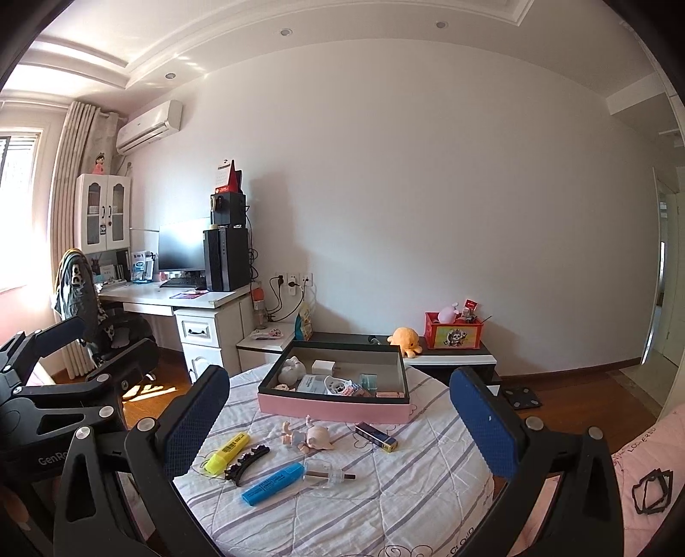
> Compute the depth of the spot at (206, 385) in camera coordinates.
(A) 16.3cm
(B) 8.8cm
B
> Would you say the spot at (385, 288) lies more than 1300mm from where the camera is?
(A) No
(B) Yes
B
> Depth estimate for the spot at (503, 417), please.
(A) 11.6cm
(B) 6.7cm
B
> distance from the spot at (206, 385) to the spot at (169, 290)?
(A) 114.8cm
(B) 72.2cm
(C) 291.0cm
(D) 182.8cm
D
